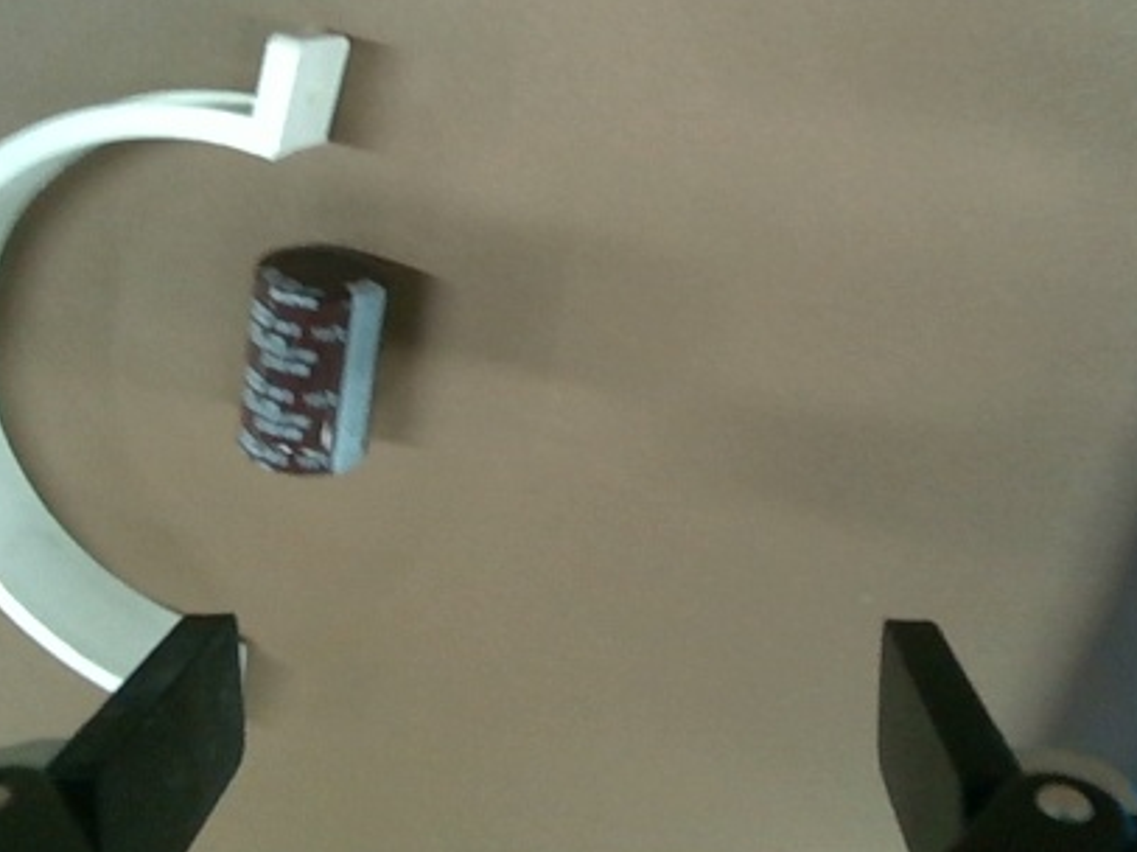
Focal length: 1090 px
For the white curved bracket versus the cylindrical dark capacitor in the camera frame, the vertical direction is down.
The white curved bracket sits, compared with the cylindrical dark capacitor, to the left in the photo.
